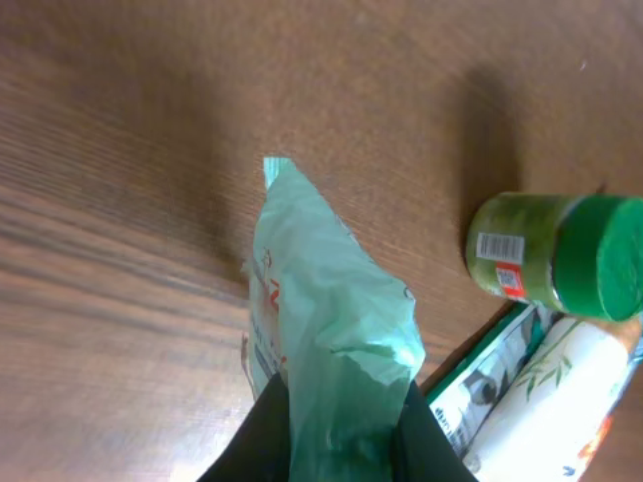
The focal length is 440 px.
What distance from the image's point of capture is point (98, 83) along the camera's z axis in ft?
0.54

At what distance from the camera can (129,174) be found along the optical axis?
6.79 inches

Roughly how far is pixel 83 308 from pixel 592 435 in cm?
33.6

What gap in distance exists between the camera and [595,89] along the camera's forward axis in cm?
33.4

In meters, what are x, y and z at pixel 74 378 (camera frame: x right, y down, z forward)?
(-0.095, 0.053, 0.170)

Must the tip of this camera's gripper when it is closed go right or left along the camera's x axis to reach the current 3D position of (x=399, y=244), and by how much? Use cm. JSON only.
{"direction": "right", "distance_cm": 4.2}

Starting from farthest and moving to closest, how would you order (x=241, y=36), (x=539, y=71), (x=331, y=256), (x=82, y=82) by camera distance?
1. (x=539, y=71)
2. (x=241, y=36)
3. (x=82, y=82)
4. (x=331, y=256)

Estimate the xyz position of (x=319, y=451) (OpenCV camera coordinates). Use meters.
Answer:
(0.000, 0.036, 0.075)

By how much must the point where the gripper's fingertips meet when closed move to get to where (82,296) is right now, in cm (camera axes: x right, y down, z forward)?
(-9.4, -1.3, 7.4)

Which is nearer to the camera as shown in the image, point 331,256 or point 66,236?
point 331,256

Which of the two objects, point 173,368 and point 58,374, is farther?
point 173,368

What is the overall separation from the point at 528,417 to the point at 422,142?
0.597 feet

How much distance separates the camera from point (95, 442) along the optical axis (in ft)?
0.58

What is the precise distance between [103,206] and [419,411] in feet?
0.47

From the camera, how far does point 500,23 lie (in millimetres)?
271

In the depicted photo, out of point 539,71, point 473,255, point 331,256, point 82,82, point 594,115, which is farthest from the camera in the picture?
point 594,115

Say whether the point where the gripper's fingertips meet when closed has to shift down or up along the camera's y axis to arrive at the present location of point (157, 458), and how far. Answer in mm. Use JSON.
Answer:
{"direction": "down", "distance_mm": 60}

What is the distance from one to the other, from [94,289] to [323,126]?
124 millimetres

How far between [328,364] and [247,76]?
0.15m

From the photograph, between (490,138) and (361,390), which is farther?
(490,138)

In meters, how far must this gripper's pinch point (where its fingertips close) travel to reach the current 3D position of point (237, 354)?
0.12

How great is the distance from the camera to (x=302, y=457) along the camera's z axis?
0.247 feet

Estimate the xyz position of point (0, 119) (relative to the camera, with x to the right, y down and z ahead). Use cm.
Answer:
(-10.9, -4.1, 15.0)

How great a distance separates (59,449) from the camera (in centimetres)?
17.0

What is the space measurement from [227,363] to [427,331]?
127mm

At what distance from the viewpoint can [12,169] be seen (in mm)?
153

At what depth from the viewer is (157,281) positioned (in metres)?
0.18
